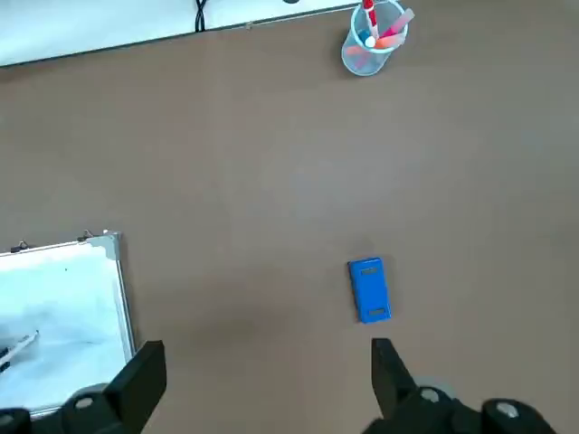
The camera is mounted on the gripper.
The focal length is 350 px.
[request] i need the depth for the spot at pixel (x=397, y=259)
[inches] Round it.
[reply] 25 inches
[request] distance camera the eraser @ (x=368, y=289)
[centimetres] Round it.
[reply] 60 centimetres
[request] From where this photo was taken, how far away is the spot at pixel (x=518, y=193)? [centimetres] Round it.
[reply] 64 centimetres
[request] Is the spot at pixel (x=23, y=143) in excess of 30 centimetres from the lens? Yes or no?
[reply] yes
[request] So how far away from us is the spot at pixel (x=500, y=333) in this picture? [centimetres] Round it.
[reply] 64 centimetres
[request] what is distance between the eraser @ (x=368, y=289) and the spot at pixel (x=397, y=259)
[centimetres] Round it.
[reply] 8 centimetres
